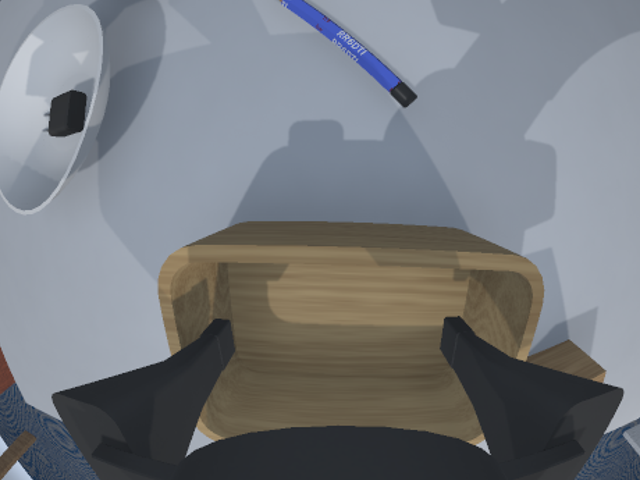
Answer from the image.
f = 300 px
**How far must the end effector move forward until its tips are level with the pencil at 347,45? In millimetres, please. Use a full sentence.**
The approach-axis offset between the TCP and the pencil at 347,45 is 31 millimetres.

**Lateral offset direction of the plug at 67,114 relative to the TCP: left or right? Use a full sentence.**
With the gripper as reference, the plug at 67,114 sits to the left.

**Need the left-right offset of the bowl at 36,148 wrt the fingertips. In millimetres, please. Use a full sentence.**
The left/right gap between the gripper fingers and the bowl at 36,148 measures 247 millimetres to the left.

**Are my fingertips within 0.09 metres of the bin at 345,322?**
Yes.

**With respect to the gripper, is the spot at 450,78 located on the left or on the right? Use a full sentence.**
Compared with the jaws, the spot at 450,78 is off to the right.

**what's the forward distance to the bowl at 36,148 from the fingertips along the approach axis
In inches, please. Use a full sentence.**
In the gripper's forward direction, the gap from the tips to the bowl at 36,148 measures 1.4 inches.

